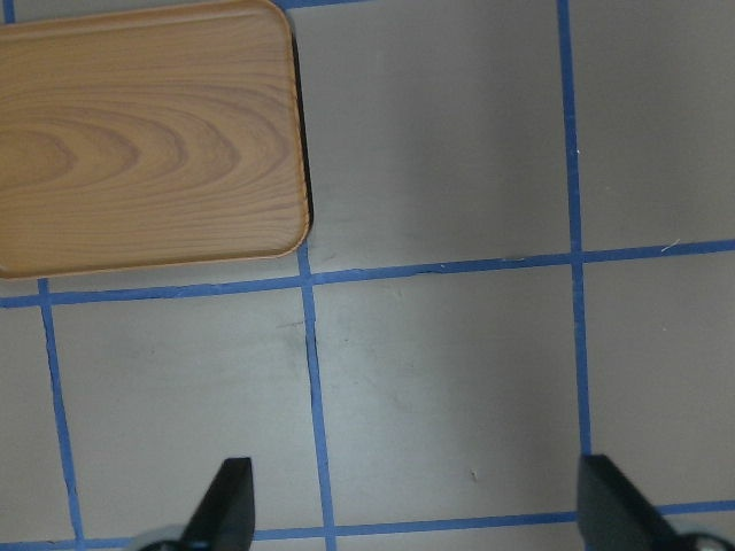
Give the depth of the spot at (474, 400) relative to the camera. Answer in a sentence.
As far as I can tell, the spot at (474, 400) is 485 mm from the camera.

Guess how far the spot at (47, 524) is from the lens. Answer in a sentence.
The spot at (47, 524) lies at roughly 510 mm from the camera.

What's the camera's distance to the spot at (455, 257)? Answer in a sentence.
The camera sees the spot at (455, 257) at a depth of 474 mm.

